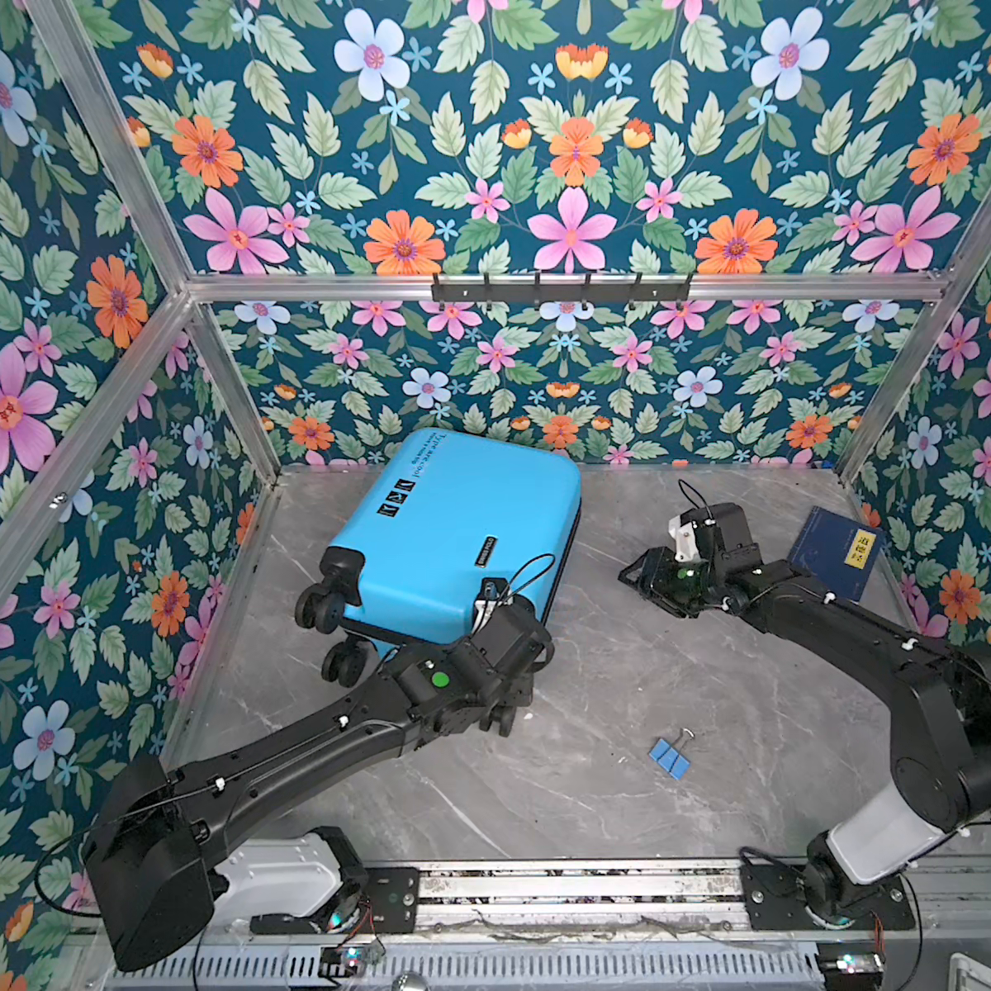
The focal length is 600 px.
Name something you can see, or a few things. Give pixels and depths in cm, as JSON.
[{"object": "blue binder clip", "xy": [671, 757], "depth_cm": 84.7}]
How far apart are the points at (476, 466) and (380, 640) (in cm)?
29.9
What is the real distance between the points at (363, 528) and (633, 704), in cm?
47.9
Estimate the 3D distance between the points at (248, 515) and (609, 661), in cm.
76.6
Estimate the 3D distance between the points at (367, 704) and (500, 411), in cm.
75.0
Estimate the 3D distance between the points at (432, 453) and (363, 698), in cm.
51.4
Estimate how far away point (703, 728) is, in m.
0.898
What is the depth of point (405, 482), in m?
0.910
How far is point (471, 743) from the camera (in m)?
0.876
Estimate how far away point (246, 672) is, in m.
0.953
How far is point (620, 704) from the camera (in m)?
0.915
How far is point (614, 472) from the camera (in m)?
1.225
